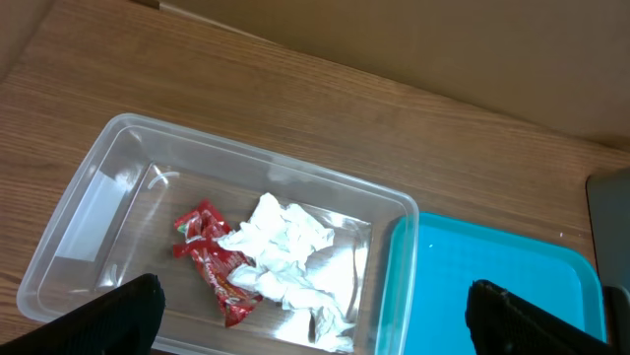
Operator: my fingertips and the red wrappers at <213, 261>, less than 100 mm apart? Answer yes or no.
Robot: no
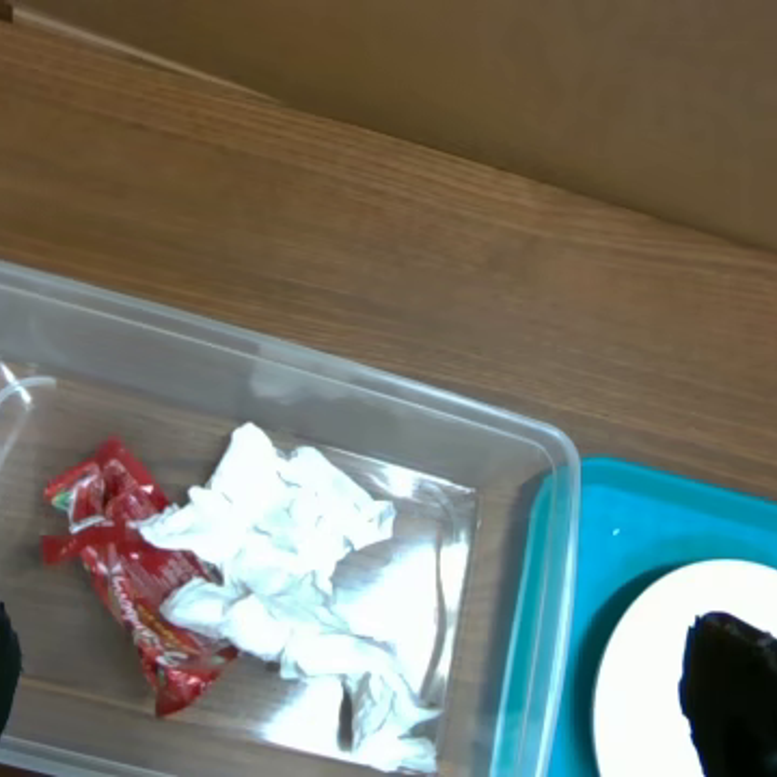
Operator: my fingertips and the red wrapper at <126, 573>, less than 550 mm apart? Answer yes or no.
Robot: yes
